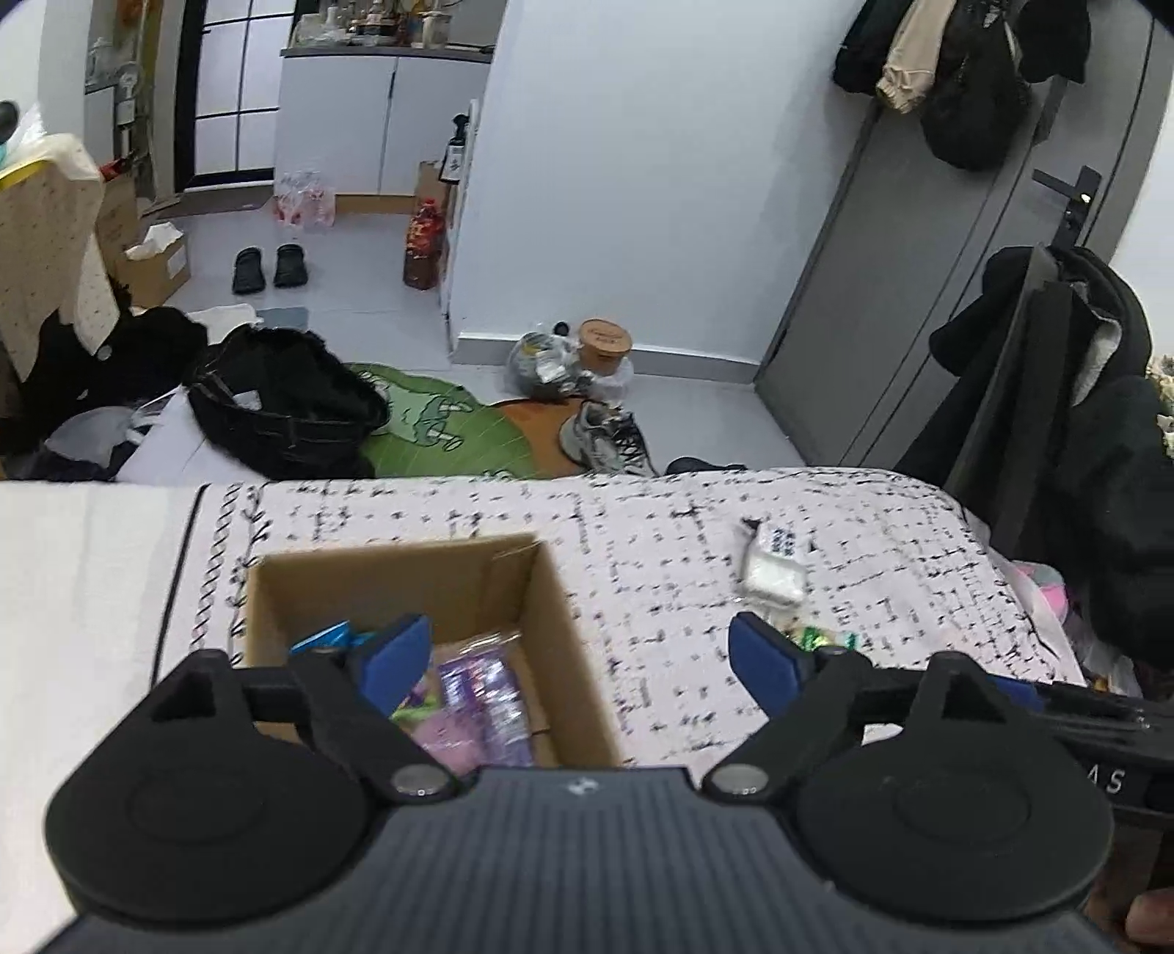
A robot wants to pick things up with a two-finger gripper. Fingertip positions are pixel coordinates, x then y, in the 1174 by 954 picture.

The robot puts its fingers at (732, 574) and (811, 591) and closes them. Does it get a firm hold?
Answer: Yes

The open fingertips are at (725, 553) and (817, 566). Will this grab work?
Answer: Yes

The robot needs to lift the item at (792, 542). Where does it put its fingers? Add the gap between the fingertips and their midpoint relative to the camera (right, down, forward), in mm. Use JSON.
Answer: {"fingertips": [[732, 558], [811, 576]], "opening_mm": 73, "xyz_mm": [158, 64, 426]}

